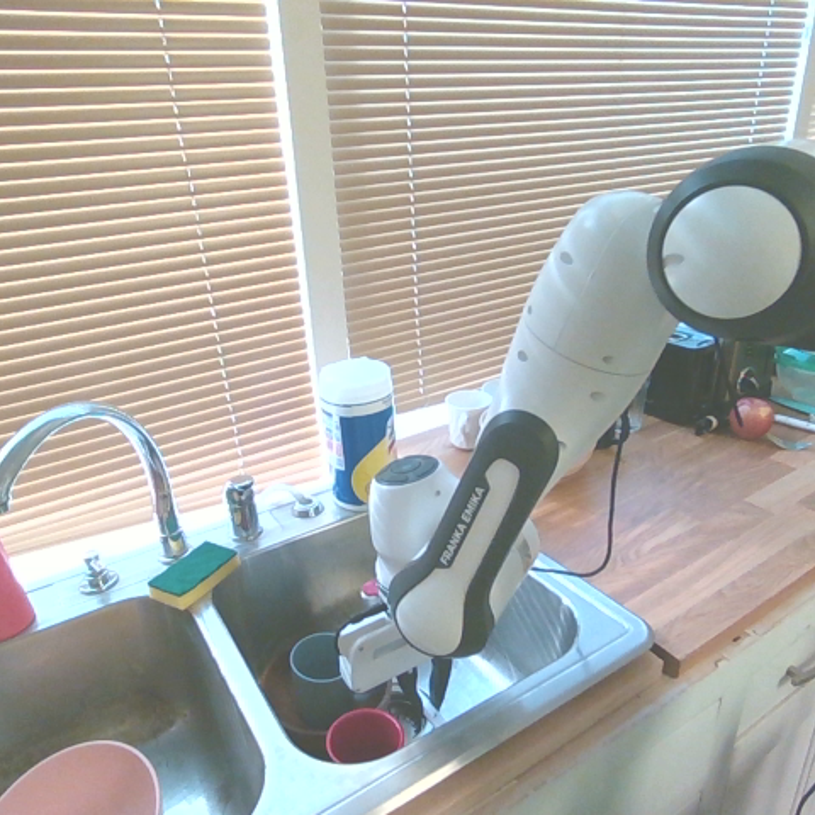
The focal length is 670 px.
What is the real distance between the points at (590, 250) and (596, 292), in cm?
3.0
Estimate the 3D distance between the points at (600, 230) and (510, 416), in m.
0.148
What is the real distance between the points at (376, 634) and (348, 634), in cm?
2.9
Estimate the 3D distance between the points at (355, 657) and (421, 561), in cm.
20.7
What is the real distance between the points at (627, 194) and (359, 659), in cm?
53.1
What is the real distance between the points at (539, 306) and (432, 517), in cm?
25.9
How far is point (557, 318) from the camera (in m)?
0.493
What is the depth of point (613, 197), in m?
0.472
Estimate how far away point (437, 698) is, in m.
0.820
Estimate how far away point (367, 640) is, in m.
0.724
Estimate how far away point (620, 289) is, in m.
0.462
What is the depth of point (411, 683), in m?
0.789
